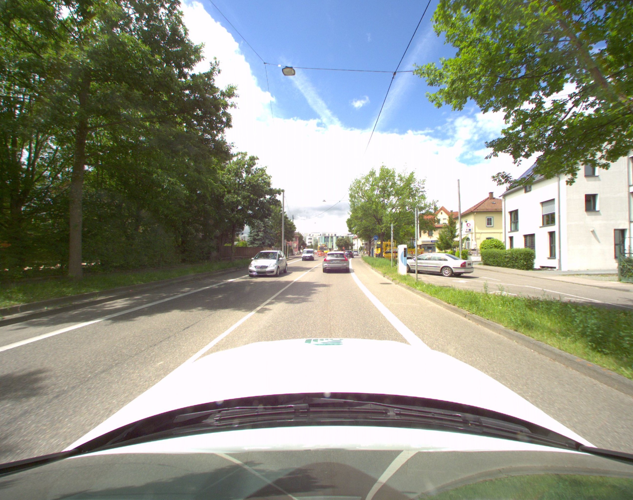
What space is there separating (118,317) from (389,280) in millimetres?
10288

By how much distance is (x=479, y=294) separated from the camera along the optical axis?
700cm

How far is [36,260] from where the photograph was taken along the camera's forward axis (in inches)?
408

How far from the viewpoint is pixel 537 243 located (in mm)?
22340

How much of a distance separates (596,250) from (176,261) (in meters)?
33.0

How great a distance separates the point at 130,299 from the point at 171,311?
9.41ft

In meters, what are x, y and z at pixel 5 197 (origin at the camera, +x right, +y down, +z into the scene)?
(-11.86, -1.91, 8.91)

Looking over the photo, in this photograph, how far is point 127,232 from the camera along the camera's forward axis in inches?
554

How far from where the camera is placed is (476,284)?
36.1ft

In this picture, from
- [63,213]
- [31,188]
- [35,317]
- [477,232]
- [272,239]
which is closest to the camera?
[35,317]

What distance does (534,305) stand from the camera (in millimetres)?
5854

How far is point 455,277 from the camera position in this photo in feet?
45.2

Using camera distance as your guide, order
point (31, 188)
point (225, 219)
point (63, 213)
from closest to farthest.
1. point (31, 188)
2. point (63, 213)
3. point (225, 219)

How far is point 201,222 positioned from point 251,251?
11.7 m

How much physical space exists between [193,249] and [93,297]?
13159mm

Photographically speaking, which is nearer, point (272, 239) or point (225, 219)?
point (225, 219)

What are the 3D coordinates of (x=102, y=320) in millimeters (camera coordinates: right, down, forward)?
(-4973, 1617, 5396)

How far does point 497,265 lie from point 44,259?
1292 inches

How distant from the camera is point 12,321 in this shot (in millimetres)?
5162

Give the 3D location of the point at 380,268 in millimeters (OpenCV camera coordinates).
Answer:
(3985, 1335, 15892)

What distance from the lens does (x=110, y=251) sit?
13.5m

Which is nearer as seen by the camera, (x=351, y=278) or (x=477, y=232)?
(x=351, y=278)

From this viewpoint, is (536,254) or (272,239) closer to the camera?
(536,254)
